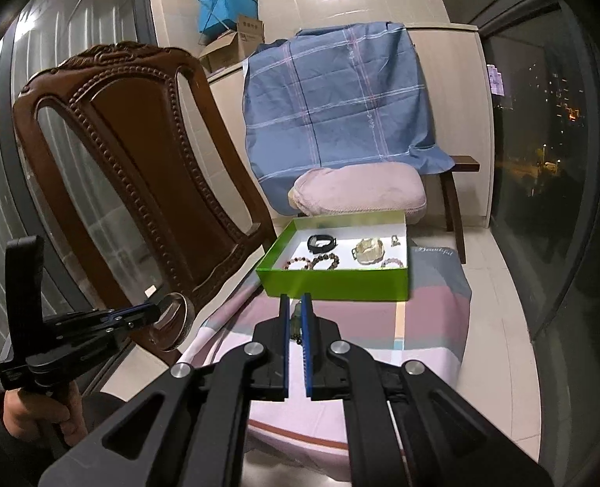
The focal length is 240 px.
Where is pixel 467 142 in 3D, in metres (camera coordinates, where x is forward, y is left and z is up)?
(0.899, -0.830, 0.493)

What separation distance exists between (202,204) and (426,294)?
43.8cm

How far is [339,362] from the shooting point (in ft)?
0.236

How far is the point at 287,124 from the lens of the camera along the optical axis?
44.29 inches

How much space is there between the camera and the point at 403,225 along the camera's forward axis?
19.91 inches

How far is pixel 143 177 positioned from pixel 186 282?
0.194 meters

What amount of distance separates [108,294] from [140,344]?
93mm

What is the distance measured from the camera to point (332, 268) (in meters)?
0.498

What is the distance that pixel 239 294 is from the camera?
0.464 meters

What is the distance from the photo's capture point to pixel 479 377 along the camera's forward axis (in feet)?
1.670

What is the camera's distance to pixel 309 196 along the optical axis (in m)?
0.674

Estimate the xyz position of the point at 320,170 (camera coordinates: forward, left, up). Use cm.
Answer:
(84.2, -7.4, 26.5)

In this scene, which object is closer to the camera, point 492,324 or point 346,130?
point 492,324

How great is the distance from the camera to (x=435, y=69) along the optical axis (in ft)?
2.509

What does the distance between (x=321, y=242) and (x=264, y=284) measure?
0.182 m

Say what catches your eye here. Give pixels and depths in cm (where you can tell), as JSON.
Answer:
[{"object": "pink cushion", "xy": [359, 192], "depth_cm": 61.7}, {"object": "blue plaid cloth", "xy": [339, 100], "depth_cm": 99.6}, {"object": "carved wooden chair", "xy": [125, 174], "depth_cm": 29.2}, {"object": "bangle", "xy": [177, 319]}, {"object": "green box", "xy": [339, 286], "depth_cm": 39.8}]

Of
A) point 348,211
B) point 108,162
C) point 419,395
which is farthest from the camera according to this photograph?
point 348,211

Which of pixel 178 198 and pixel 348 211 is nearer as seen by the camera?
pixel 178 198
